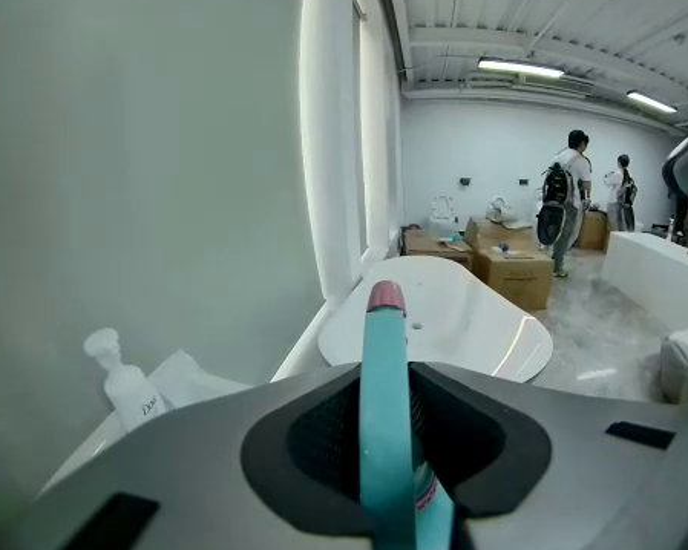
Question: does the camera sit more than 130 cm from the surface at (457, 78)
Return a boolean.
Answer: true

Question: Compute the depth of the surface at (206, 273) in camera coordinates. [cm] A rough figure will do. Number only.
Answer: 54

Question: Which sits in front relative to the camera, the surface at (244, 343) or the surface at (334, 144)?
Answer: surface at (244, 343)

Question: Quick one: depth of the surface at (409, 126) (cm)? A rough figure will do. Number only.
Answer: 323

